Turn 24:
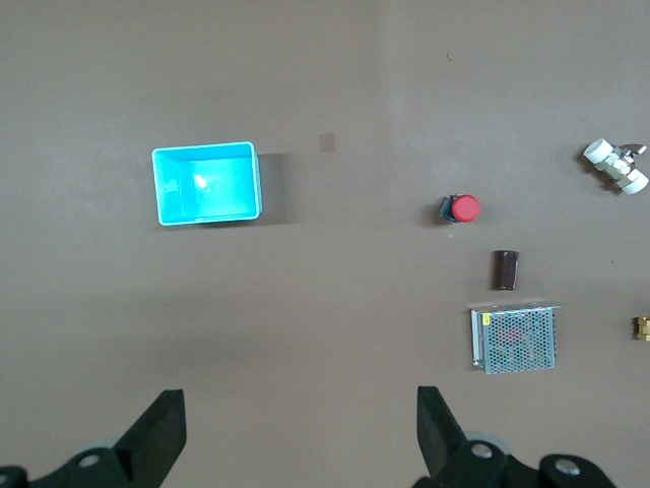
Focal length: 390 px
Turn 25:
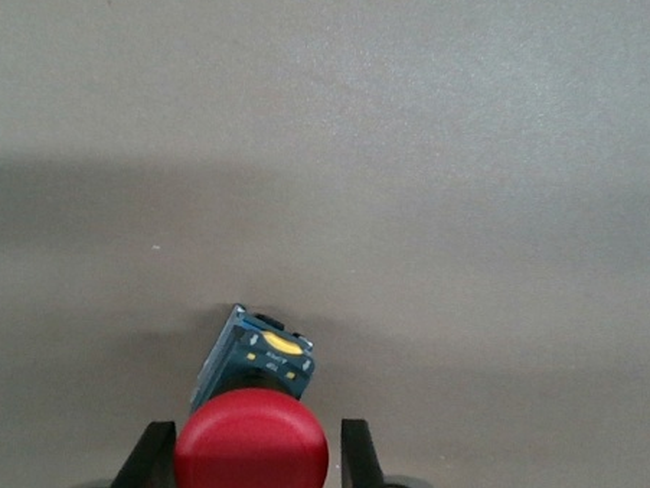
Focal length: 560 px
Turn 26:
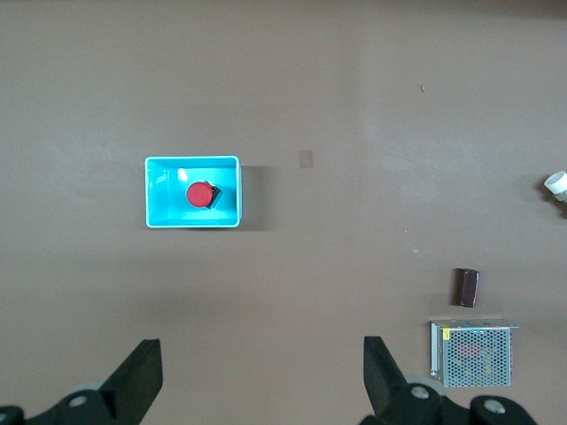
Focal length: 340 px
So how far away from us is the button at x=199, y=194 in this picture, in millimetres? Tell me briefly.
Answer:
Roughly 504 mm from the viewpoint.
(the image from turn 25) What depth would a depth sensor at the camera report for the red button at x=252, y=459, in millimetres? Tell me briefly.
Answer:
About 133 mm from the camera.
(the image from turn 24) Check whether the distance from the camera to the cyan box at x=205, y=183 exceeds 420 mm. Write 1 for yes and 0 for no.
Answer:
1
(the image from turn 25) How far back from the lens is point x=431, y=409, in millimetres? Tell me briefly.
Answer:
Approximately 221 mm.
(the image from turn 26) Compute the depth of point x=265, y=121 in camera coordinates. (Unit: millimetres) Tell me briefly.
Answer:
581 mm or so.
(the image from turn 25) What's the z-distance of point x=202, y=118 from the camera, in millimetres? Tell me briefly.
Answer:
189 mm, roughly.
